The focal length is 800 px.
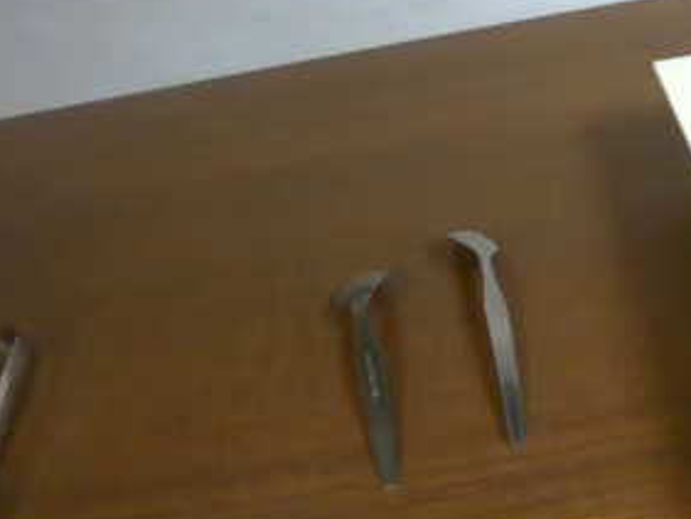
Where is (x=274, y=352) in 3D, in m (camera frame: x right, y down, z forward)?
(-0.030, 0.042, 0.365)

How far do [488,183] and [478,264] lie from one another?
0.071 metres

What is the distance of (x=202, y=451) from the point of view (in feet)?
1.086

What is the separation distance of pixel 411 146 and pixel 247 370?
0.606 ft

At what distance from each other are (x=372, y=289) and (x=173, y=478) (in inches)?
4.74

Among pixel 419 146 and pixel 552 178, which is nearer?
pixel 552 178

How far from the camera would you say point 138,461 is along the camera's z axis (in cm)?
33.7

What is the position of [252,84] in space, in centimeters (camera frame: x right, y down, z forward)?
(-6.5, -12.6, 61.2)

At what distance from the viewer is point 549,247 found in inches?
14.55

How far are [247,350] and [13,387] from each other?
10.9 cm

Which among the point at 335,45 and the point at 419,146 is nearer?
the point at 419,146

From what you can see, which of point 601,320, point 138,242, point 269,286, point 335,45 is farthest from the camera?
point 335,45

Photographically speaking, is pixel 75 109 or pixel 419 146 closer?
pixel 419 146

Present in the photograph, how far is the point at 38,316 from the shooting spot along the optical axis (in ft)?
1.450

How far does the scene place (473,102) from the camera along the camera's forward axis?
503mm

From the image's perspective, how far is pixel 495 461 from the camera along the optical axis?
0.928 feet

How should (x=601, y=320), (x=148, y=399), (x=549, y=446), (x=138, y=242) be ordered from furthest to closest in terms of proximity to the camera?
(x=138, y=242) > (x=148, y=399) > (x=601, y=320) > (x=549, y=446)

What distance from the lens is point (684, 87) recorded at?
14.47 inches

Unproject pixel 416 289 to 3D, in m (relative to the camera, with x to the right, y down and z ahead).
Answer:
(0.034, 0.014, 0.373)

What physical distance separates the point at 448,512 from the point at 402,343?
92 millimetres

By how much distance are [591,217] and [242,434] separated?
0.191 metres

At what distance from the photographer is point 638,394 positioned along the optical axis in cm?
28.7

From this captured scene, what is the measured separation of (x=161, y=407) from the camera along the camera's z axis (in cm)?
35.9
